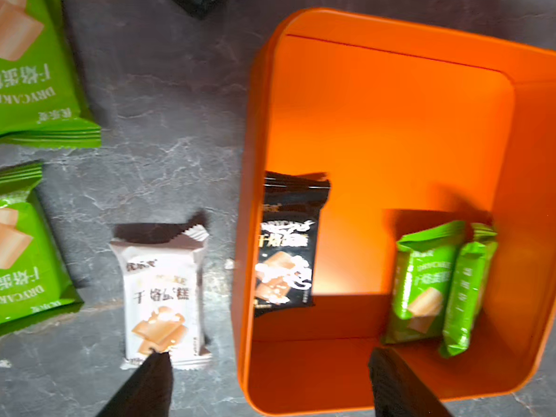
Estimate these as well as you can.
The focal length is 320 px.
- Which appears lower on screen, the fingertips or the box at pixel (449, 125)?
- The fingertips.
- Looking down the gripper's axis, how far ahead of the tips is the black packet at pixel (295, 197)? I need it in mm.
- ~103 mm.
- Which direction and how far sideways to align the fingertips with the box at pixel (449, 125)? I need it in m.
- 0.118 m right.
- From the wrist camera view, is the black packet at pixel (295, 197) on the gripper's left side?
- No.
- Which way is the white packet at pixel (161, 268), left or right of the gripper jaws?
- Left.
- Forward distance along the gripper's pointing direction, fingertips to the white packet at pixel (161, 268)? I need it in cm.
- ~7.9 cm.
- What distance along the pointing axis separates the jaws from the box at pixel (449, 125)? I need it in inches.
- ~5.7 in.
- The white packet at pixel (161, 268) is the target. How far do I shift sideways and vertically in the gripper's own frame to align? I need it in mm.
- 63 mm left and 32 mm down.
